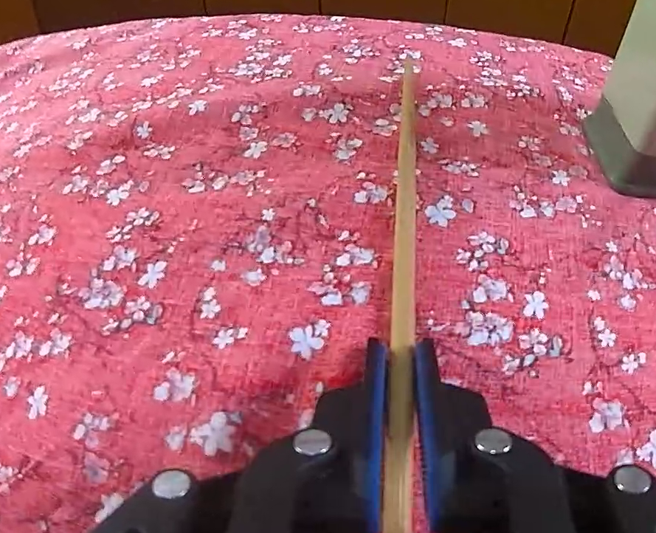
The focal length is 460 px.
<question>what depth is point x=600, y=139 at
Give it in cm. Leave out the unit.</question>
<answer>18.2</answer>
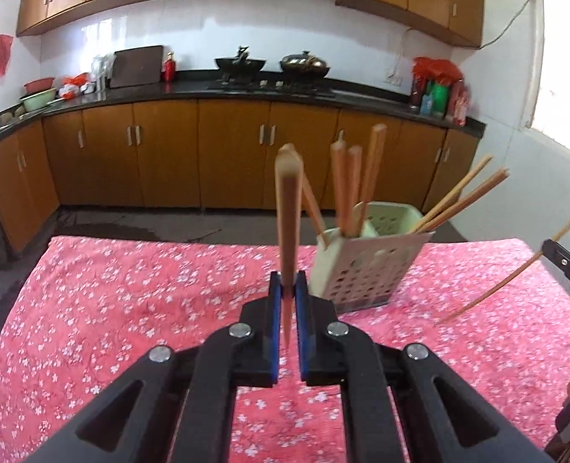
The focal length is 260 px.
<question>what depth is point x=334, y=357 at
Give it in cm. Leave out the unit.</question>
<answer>7.3</answer>
